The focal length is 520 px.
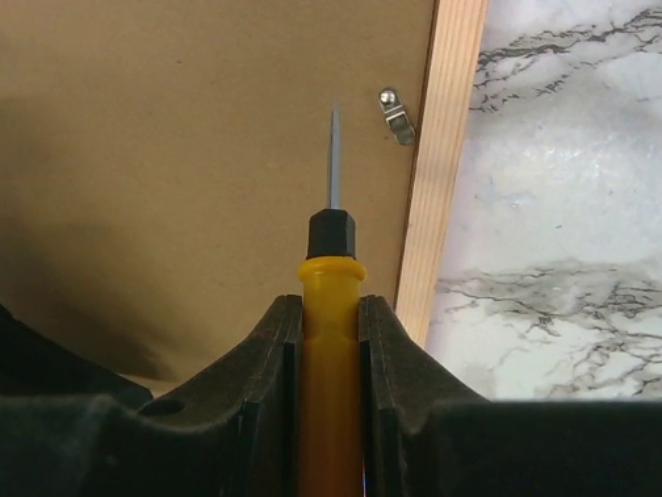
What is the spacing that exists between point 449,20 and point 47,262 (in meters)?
0.221

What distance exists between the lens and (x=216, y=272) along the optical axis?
0.808ft

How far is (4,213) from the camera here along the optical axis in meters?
0.253

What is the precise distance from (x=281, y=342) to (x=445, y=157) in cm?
11.0

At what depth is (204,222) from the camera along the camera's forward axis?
23.3cm

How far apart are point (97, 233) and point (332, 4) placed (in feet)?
0.501

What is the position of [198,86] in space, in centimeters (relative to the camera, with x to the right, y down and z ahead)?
(-5.1, -6.3, 20.1)

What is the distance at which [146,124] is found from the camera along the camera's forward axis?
0.214 meters

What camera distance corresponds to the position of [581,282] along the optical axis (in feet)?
0.732

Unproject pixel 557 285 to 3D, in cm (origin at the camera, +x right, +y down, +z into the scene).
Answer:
(10.2, 1.7, 22.7)

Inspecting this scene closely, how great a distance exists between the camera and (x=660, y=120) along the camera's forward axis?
0.183m

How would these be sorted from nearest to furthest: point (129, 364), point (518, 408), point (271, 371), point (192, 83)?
point (518, 408) < point (271, 371) < point (192, 83) < point (129, 364)

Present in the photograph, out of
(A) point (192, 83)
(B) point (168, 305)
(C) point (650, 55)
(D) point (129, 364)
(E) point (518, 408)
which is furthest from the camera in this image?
(D) point (129, 364)

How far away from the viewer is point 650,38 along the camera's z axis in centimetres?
17.1

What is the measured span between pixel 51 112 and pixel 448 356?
21.3 cm

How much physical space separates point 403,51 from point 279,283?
0.117m

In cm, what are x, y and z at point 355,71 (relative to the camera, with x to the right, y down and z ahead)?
(0.9, -6.5, 18.7)

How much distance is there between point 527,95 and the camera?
18.8 centimetres

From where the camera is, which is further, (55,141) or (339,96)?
(55,141)

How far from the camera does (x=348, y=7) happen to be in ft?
0.578

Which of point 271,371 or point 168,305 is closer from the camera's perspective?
point 271,371

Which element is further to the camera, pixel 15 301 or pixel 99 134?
pixel 15 301

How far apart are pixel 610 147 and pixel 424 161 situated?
73 mm
